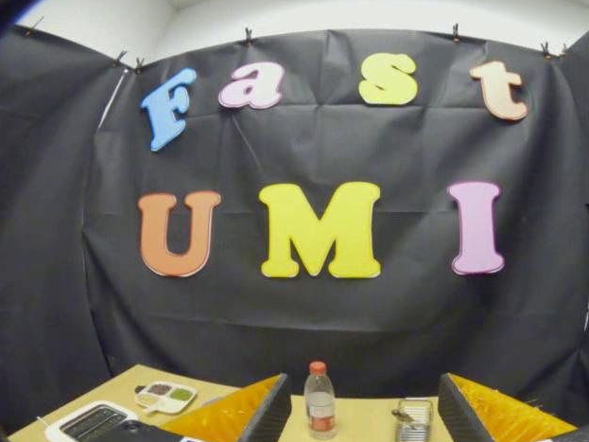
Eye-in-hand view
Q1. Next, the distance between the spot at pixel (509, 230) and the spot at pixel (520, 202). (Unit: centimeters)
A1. Around 10.9 cm

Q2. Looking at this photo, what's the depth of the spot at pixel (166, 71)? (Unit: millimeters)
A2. Around 1105 mm

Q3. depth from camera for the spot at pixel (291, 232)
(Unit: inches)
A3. Around 36.4 in

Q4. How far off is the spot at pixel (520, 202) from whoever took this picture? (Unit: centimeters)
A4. Around 72.9 cm

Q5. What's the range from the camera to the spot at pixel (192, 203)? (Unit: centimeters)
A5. Around 101.7 cm

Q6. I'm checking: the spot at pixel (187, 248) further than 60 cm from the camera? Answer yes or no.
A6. Yes

